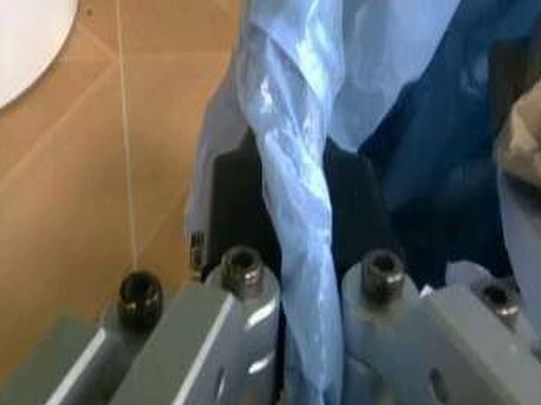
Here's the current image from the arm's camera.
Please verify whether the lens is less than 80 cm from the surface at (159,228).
Yes

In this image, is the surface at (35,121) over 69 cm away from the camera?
No

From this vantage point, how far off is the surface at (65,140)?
About 51.0 cm from the camera.

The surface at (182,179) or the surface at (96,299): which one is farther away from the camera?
Looks like the surface at (182,179).

